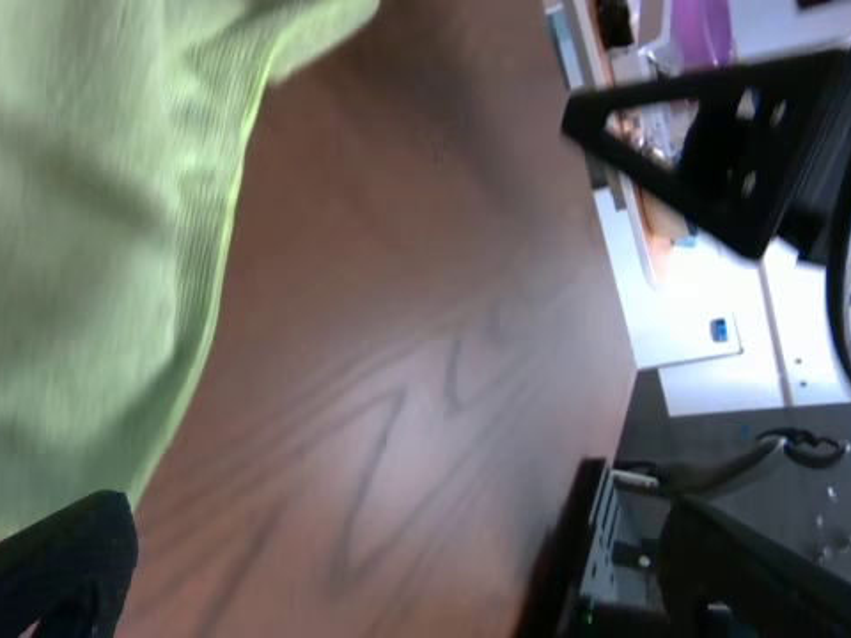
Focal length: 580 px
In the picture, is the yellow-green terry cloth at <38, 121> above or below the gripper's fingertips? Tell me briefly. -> In the picture, the yellow-green terry cloth at <38, 121> is above the gripper's fingertips.
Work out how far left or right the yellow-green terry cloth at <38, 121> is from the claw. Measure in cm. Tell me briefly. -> Roughly 9.9 cm left.
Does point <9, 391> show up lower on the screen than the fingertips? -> No.
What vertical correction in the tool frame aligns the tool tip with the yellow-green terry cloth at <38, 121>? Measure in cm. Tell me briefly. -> Looks like 5.2 cm up.
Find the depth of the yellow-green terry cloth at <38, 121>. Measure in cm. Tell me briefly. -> The camera is 16.1 cm from the yellow-green terry cloth at <38, 121>.
